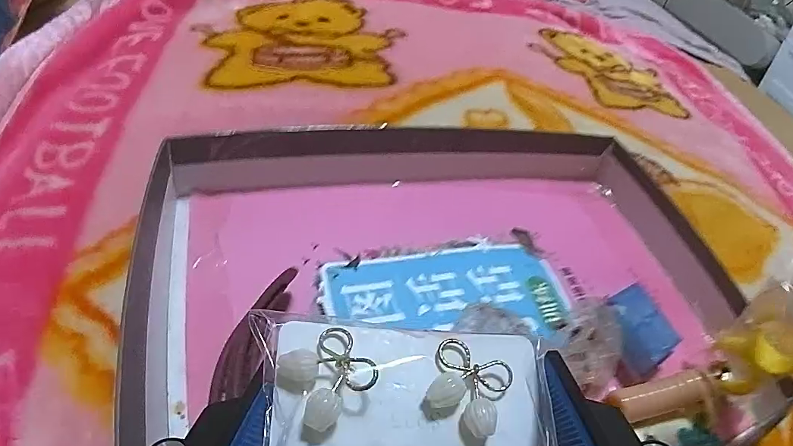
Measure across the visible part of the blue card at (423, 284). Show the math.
True size ≈ 13.0 cm
Edges: (318, 279), (564, 292)
Apparent size = √((564 − 318)² + (292 − 279)²) = 246 px
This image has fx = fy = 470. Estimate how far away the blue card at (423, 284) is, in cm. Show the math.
Distance = focal length × true size / apparent size = 470 × 13.0 / 246 = 24.8 cm
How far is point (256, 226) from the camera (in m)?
0.239
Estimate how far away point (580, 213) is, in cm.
30.2
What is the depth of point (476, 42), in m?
0.476
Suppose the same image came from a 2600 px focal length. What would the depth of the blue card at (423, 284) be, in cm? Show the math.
Distance = focal length × true size / apparent size = 2600 × 13.0 / 246 = 137.4 cm
